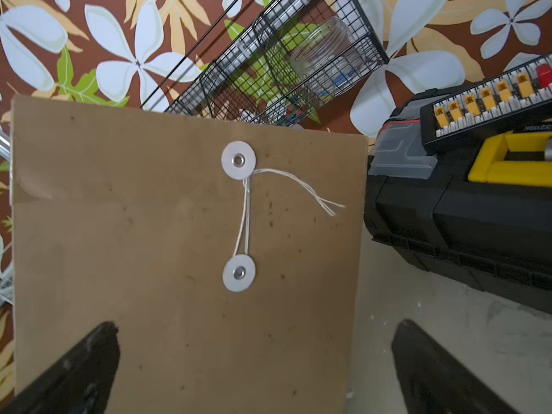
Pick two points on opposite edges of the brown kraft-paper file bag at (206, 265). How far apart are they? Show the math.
Actual size ≈ 21.0 cm
Edges: (14, 261), (358, 269)
Apparent size = √((358 - 14)² + (269 - 261)²) = 344 px
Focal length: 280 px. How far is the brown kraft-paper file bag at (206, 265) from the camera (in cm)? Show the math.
Depth = focal length × actual size / apparent size = 280 × 21.0 / 344 = 17.1 cm
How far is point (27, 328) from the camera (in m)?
0.143
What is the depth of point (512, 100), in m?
0.267
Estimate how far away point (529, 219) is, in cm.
22.4
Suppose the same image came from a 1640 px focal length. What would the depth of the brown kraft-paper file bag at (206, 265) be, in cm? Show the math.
Depth = focal length × actual size / apparent size = 1640 × 21.0 / 344 = 100.1 cm
